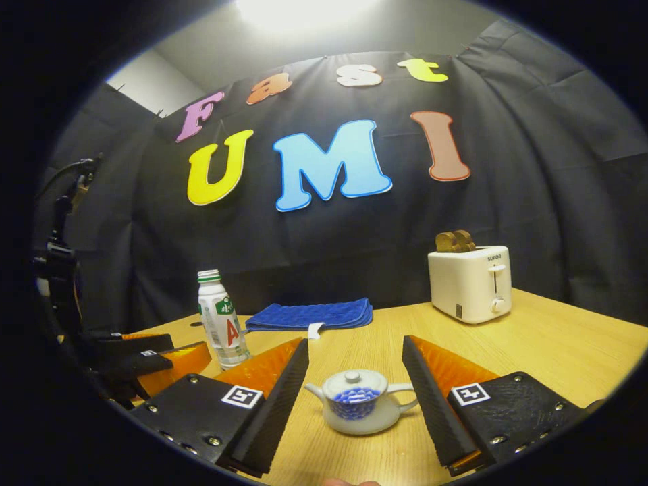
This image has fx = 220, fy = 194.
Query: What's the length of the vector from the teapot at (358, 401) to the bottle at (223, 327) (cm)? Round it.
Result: 22
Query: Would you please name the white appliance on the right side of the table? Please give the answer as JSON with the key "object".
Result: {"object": "toaster"}
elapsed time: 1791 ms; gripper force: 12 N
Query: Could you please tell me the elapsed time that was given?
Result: 1791 ms
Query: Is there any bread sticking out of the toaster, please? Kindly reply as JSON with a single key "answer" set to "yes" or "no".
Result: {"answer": "yes"}
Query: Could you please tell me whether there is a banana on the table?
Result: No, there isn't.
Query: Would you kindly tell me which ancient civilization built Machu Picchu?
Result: Machu Picchu was built by the Inca civilization.
